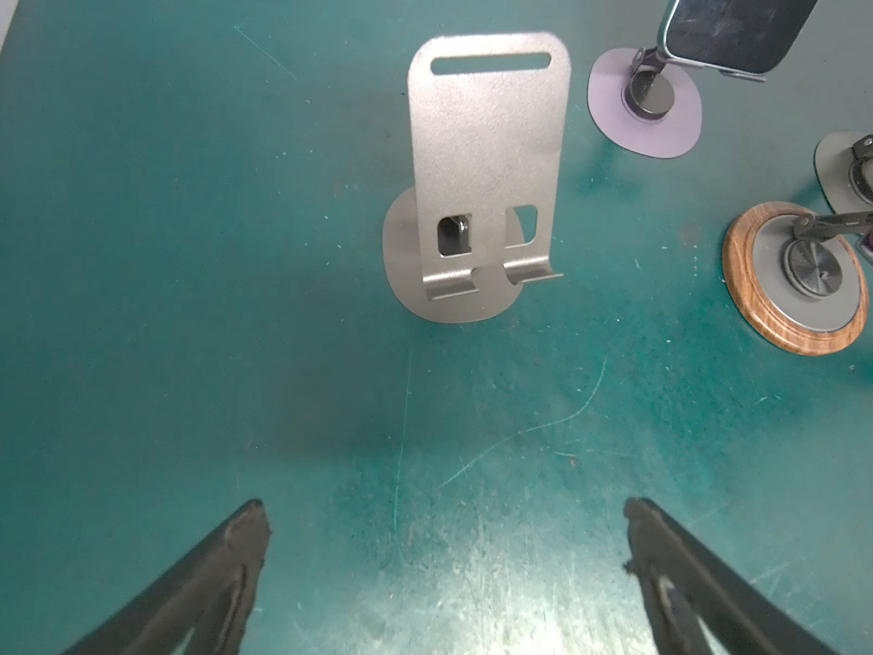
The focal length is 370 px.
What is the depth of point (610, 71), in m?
0.257
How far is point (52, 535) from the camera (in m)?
0.157
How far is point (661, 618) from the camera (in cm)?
8.3
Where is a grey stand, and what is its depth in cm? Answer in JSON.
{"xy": [487, 121], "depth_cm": 13.0}
